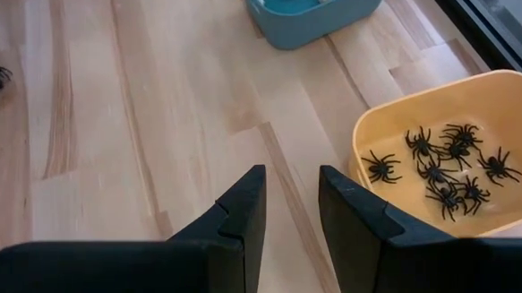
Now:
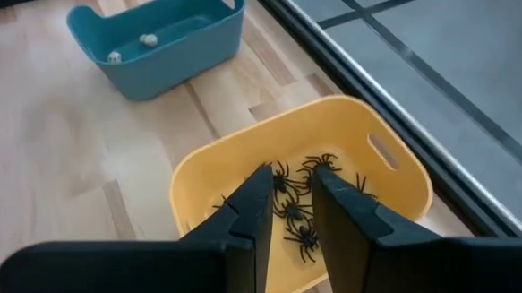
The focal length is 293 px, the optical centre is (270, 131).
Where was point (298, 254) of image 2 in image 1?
[439, 211]
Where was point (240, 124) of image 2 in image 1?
[380, 84]
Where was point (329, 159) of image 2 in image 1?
[471, 129]
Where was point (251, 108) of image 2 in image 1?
[391, 70]
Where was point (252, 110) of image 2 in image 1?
[392, 72]
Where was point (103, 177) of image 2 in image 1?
[258, 119]
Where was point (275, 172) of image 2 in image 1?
[417, 136]
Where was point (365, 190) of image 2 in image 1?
[507, 165]
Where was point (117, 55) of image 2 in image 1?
[262, 1]
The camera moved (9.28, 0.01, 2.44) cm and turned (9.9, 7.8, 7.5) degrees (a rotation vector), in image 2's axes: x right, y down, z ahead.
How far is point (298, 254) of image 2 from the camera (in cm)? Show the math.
Match in image 1: (439, 211)
Lens distortion: small
Without the rotation = (439, 211) rotated by (-9.9, -7.8, -7.5) degrees = (409, 240)
Disparity in x = 409 − 298 = 111 px
Pixels from centre = 409 − 270 = 139 px
Depth = (focal length × move right − pixels from centre × move ahead) ÷ disparity = (293 × 9.28 − 139 × 2.44) ÷ 111 = (2719.04 − 339.16) ÷ 111 = 2379.88 ÷ 111 = 21.4 cm
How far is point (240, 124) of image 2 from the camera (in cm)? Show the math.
Match in image 1: (380, 84)
Lens distortion: small
Without the rotation = (380, 84) rotated by (-9.9, -7.8, -7.5) degrees = (332, 125)
Disparity in x = 332 − 240 = 92 px
Pixels from centre = 332 − 270 = 62 px
Depth = (focal length × move right − pixels from centre × move ahead) ÷ disparity = (293 × 9.28 − 62 × 2.44) ÷ 92 = (2719.04 − 151.28) ÷ 92 = 2567.76 ÷ 92 = 27.9 cm
